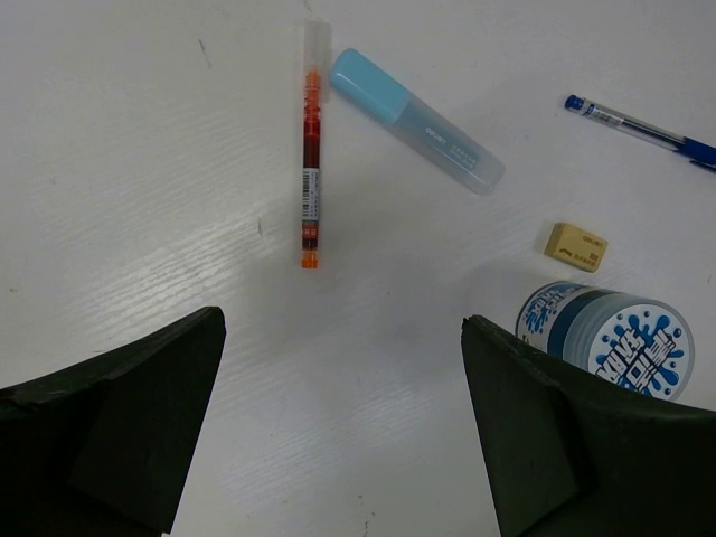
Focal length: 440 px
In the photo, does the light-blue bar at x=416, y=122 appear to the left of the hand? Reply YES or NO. NO
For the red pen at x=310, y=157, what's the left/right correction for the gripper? 22 mm left or so.
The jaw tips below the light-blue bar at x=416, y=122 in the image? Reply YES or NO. YES.
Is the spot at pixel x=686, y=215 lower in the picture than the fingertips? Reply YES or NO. NO.
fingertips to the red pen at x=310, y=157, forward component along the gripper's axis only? I'd say 128 mm.
